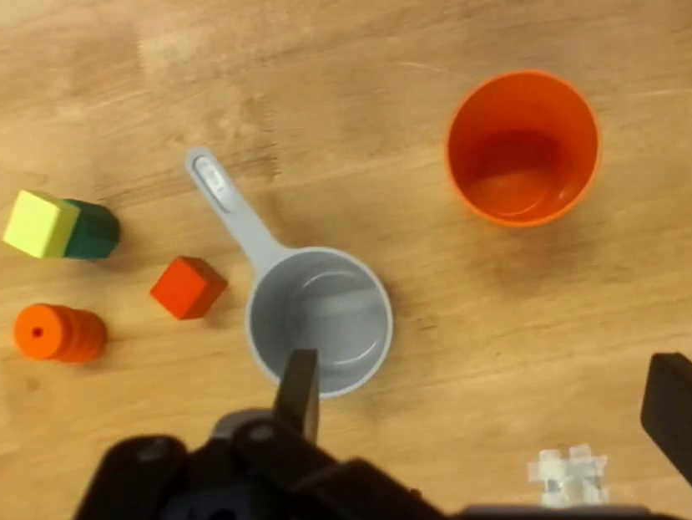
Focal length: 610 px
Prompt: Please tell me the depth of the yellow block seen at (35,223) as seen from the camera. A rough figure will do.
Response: That's 37 cm.

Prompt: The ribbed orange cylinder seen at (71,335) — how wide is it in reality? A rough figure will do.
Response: Approximately 4 cm.

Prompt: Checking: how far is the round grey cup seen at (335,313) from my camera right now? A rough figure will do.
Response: The depth is 40 cm.

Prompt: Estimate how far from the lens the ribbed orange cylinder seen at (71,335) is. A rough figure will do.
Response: About 40 cm.

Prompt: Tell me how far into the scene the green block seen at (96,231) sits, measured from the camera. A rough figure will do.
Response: It's roughly 40 cm from the lens.

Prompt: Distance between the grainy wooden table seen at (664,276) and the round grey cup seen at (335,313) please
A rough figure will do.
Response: Roughly 21 cm.

